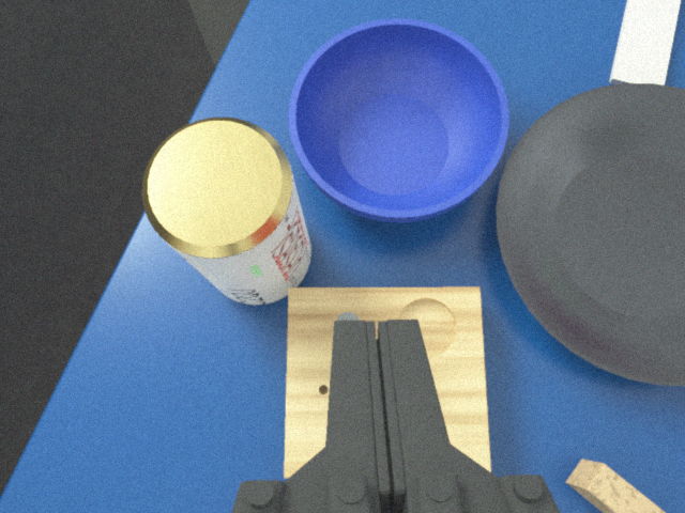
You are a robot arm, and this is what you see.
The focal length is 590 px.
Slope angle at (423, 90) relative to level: 35°
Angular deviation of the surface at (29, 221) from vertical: 0°
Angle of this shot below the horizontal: 75°
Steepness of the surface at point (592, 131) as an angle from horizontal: 29°
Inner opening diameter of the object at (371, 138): 12.0cm
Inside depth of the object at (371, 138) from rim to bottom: 4.0cm
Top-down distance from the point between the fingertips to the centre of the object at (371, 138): 15.4cm
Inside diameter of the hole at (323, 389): 0.5cm
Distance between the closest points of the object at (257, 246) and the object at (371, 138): 1.6cm
